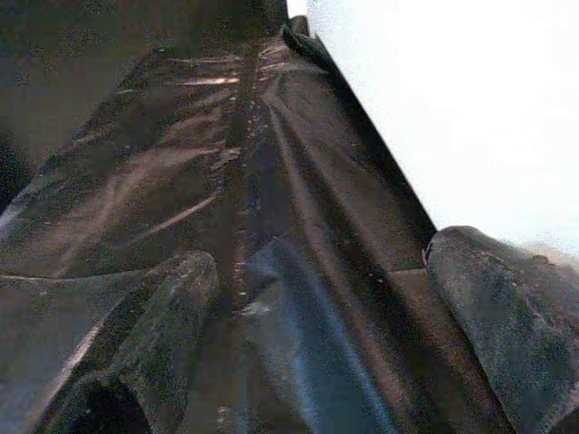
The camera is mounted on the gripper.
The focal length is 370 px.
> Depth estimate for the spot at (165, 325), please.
Its depth is about 6.9 cm.
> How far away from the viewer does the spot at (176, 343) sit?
7.4 cm from the camera.
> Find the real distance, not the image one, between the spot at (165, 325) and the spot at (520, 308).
Estimated: 6.5 cm.
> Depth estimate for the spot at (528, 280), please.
The depth is 6.8 cm.
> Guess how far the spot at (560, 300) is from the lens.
It's 6.2 cm away.
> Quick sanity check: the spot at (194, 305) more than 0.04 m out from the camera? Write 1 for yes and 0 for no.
1
